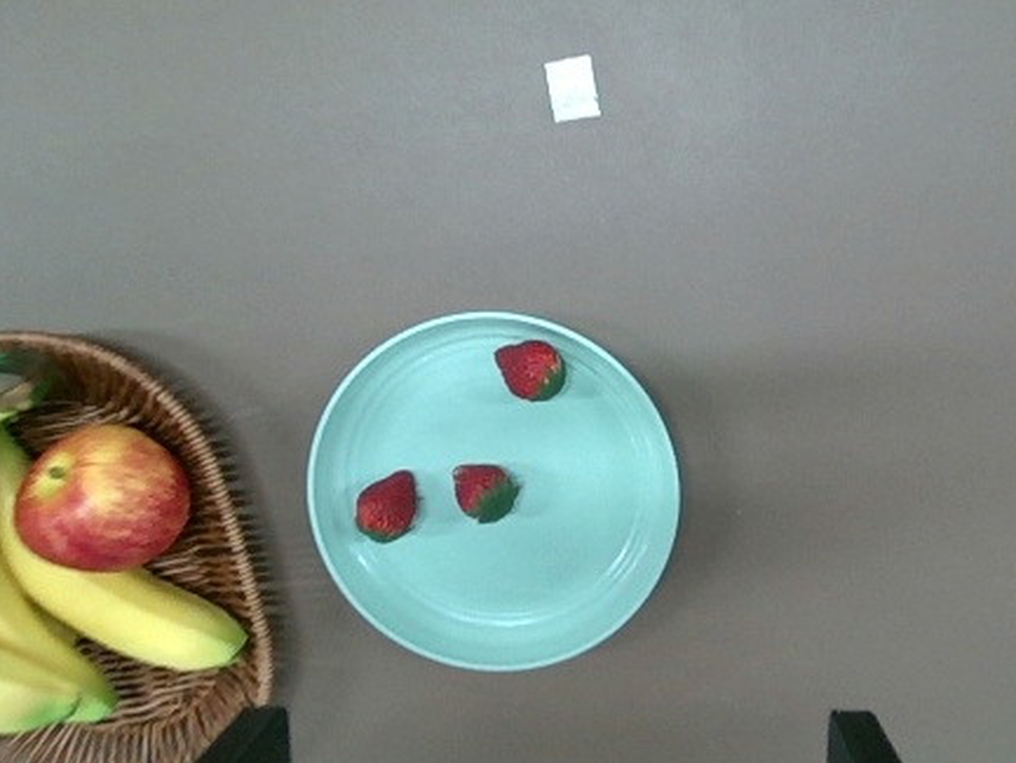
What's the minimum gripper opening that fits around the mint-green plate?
7.8 inches

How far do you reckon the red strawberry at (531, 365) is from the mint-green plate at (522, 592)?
5.4 inches

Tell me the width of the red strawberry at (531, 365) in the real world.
1.2 inches

